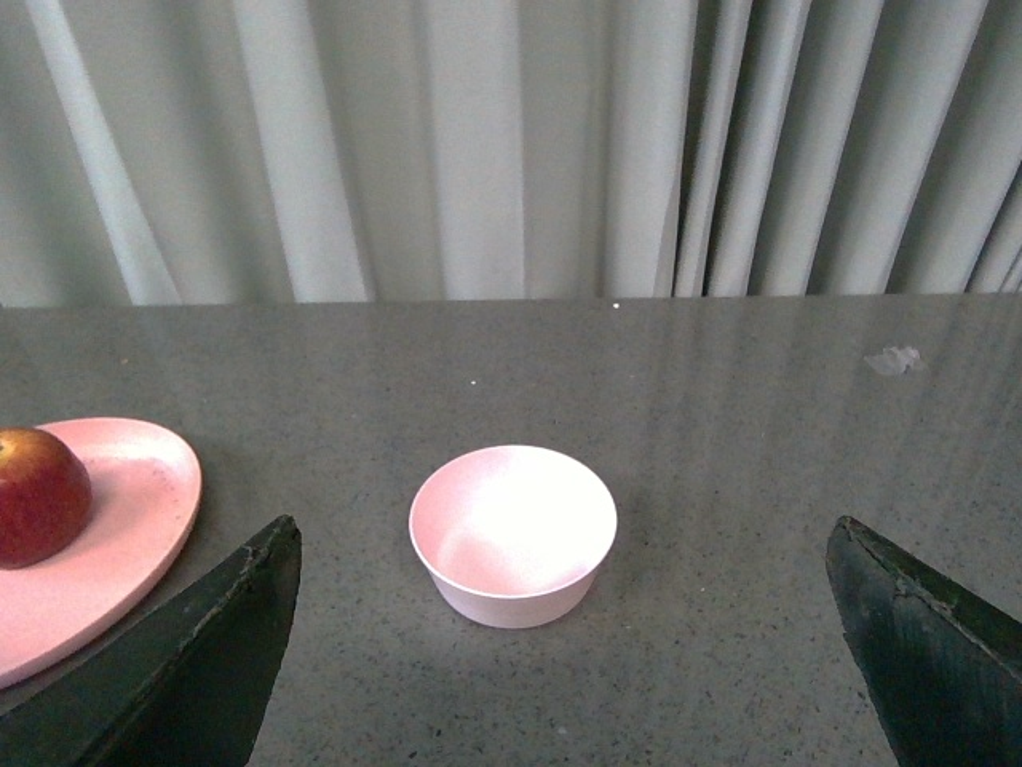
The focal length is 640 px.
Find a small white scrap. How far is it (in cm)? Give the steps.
Pixel: (896, 360)
Edges: (866, 361), (922, 361)
Size in pixels = 922 - 866 = 56 px
Actual size ≈ 5.4 cm
Depth = focal length × actual size / size in pixels = 640 × 5.4 / 56 = 61.7 cm
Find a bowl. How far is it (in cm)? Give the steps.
Pixel: (513, 523)
Edges: (462, 615), (551, 450)
Size in pixels = √((551 - 462)² + (615 - 450)²) = 187 px
Actual size ≈ 11.8 cm
Depth = focal length × actual size / size in pixels = 640 × 11.8 / 187 = 40.4 cm
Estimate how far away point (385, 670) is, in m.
0.335
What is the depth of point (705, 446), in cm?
49.8
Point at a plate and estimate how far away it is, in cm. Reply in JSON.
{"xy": [61, 600], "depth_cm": 37.0}
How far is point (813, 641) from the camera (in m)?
0.347
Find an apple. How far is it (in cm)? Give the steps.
Pixel: (43, 480)
Edges: (46, 432), (46, 558)
Size in pixels = 558 - 432 = 126 px
Actual size ≈ 8.0 cm
Depth = focal length × actual size / size in pixels = 640 × 8.0 / 126 = 40.6 cm
